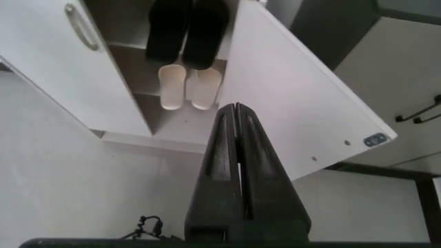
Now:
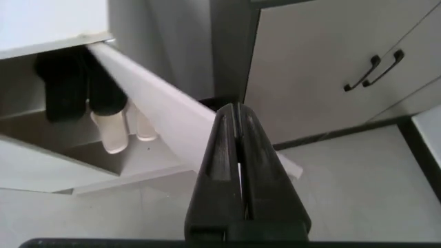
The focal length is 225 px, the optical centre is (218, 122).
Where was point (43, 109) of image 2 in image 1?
[144, 47]
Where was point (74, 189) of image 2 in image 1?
[105, 133]
